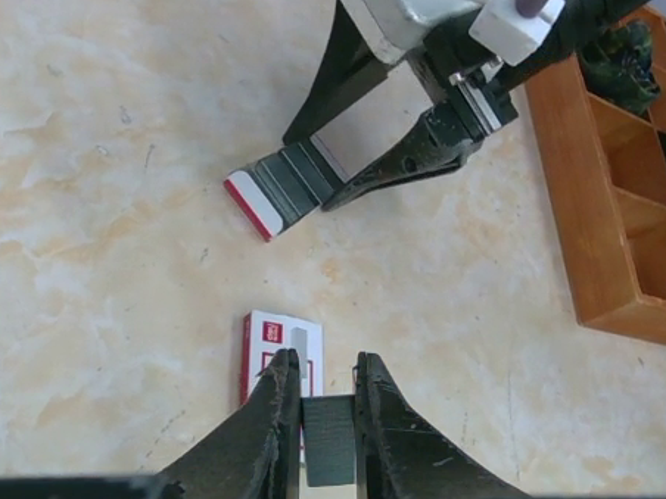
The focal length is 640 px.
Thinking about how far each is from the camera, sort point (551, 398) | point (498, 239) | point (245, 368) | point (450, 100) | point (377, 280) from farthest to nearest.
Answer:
point (498, 239)
point (551, 398)
point (377, 280)
point (245, 368)
point (450, 100)

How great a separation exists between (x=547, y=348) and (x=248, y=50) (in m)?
0.266

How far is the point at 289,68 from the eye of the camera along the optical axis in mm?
399

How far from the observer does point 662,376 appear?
46.7cm

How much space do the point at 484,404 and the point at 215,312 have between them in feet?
0.548

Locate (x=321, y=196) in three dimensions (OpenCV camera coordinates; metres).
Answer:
(-0.006, -0.029, 0.351)

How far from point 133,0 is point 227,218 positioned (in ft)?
0.448

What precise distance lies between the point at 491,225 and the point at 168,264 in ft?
0.764

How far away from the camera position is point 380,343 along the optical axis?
1.126 ft

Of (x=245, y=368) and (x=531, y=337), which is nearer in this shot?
(x=245, y=368)

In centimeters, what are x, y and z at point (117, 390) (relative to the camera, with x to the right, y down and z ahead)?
(-8.9, 5.9, 25.9)

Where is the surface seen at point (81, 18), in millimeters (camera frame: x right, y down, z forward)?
(-129, -119, 333)

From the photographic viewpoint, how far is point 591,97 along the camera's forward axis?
490mm

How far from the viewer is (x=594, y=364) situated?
1.417 ft

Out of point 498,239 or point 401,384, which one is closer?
point 401,384

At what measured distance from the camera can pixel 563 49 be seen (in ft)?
0.910

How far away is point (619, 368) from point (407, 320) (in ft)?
0.612

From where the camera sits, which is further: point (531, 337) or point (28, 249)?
point (531, 337)

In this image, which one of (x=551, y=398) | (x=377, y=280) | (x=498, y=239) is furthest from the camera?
(x=498, y=239)

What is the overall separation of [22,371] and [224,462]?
0.195m

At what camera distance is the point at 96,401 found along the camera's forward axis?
253 millimetres

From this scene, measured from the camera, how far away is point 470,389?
0.363m

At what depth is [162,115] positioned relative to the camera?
33.3cm
